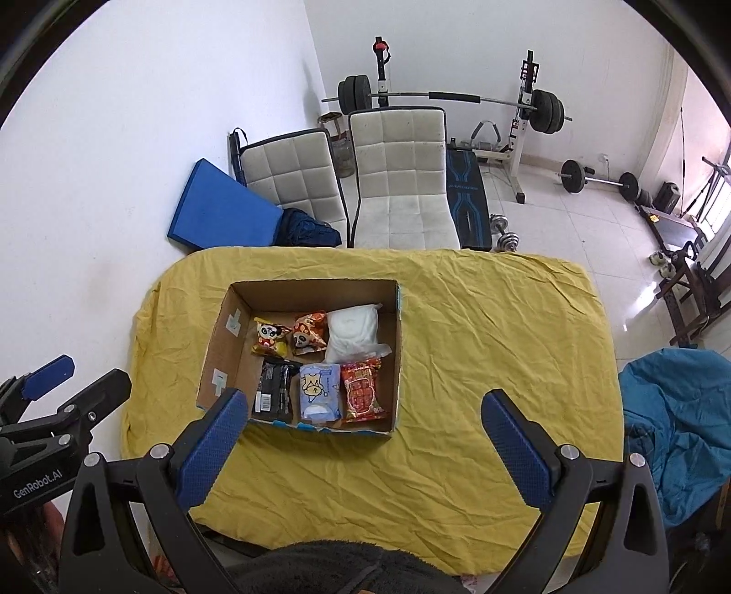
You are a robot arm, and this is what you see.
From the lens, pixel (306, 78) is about 1.383 meters away.
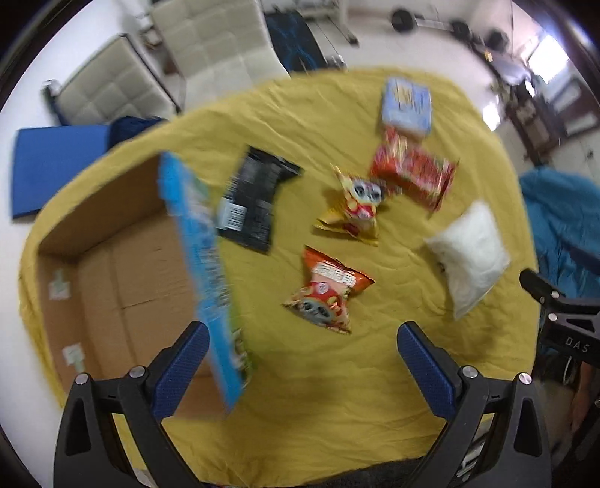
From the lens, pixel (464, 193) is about 0.242 meters away.
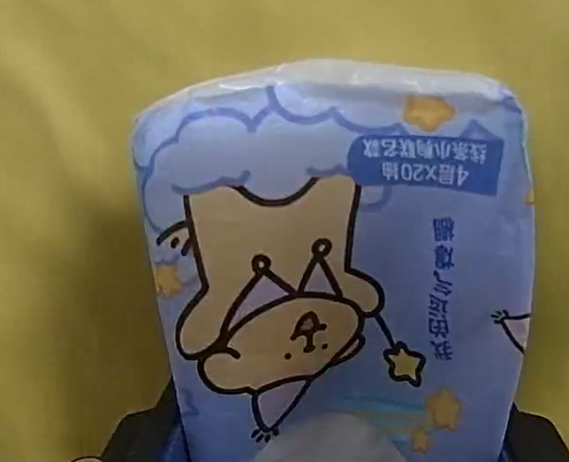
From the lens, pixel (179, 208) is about 0.080 meters away.
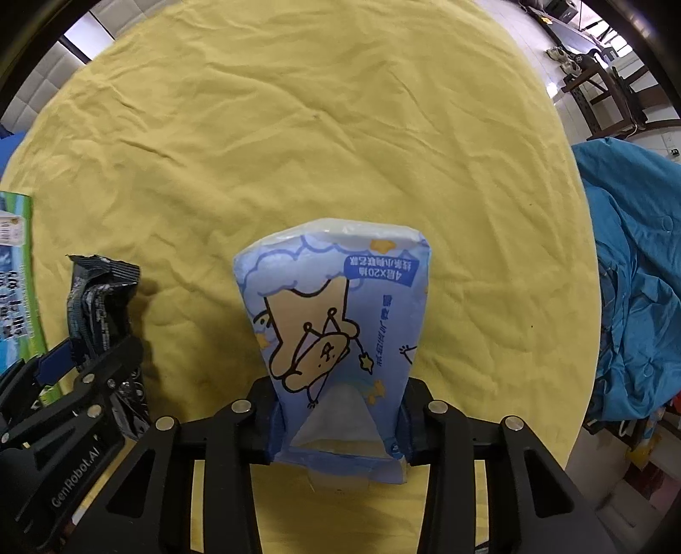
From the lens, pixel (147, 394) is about 0.122 meters away.
